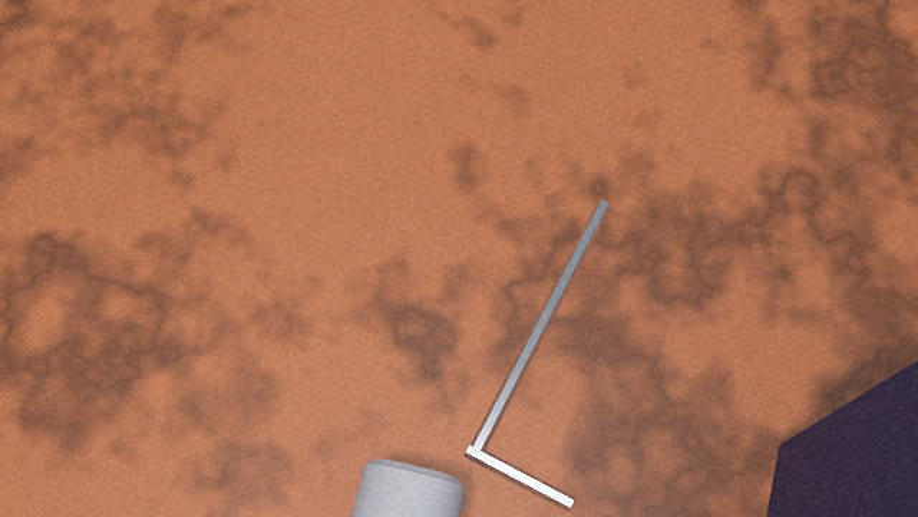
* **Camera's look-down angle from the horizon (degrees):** 70
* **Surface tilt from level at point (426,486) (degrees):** 4
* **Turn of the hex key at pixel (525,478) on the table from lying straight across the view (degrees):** 62
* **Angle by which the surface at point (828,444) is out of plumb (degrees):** 0
